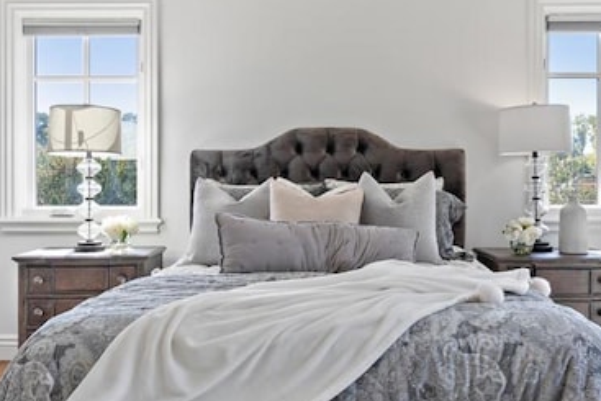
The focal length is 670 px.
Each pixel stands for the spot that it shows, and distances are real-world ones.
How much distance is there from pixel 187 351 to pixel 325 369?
1.25 feet

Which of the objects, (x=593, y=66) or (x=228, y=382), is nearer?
(x=228, y=382)

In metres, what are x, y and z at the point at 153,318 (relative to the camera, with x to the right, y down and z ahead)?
(-0.42, 0.34, 1.93)

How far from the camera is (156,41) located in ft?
13.9

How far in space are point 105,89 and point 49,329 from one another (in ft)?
8.81

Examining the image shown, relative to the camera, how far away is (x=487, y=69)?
417 cm

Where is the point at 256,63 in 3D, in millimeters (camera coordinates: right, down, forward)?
(-280, -873, 4220)

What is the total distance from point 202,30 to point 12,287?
203 centimetres

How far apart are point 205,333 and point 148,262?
2.01 metres

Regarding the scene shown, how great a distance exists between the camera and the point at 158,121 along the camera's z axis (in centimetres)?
424

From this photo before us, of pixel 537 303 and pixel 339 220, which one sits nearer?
pixel 537 303

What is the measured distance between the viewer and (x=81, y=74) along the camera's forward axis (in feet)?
14.4

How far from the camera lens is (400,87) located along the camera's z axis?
13.8 feet

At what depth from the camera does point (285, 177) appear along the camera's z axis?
4.06m

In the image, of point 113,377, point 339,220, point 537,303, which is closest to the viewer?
point 113,377

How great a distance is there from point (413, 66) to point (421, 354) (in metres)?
2.65

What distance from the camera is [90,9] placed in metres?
4.28

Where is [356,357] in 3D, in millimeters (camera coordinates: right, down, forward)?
(154, 434, 1854)

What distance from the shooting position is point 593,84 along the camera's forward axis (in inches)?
169

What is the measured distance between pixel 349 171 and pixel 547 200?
4.36 ft

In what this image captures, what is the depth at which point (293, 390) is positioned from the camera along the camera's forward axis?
181 cm

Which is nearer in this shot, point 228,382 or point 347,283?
point 228,382

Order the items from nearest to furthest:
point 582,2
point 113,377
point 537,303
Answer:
1. point 113,377
2. point 537,303
3. point 582,2
